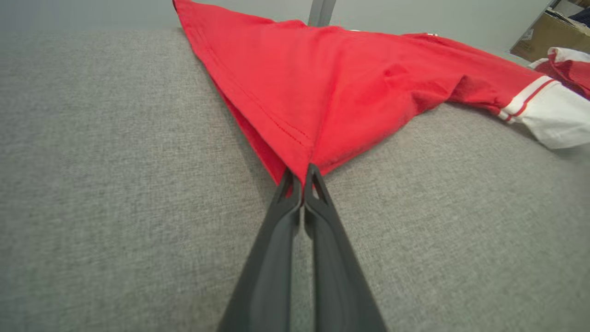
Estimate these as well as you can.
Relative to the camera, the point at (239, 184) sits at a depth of 0.122 m.
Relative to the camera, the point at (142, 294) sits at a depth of 0.085 m.
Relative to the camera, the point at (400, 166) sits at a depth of 0.154 m.
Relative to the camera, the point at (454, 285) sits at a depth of 0.113 m.
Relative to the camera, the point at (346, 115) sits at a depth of 0.168 m.
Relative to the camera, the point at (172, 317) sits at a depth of 0.083 m.
